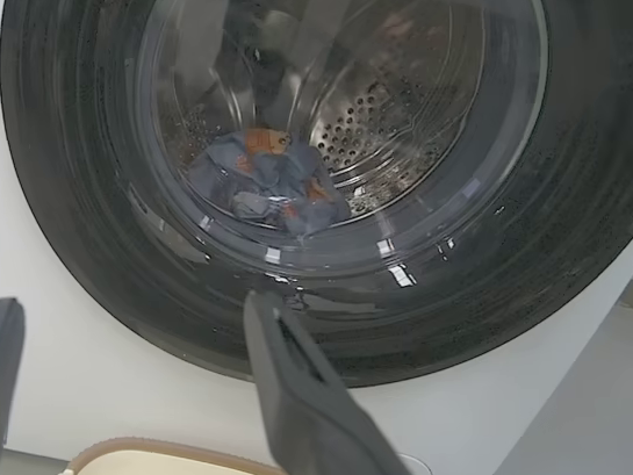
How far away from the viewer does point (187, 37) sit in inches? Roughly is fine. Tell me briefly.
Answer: Looks like 16 inches.
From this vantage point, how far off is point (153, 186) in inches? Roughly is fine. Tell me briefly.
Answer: 17 inches, roughly.
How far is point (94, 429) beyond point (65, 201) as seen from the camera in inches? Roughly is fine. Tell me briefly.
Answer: The gap is 6 inches.
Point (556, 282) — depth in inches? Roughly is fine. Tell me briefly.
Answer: Around 19 inches.
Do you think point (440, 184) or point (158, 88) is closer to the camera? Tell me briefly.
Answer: Point (158, 88) is closest.
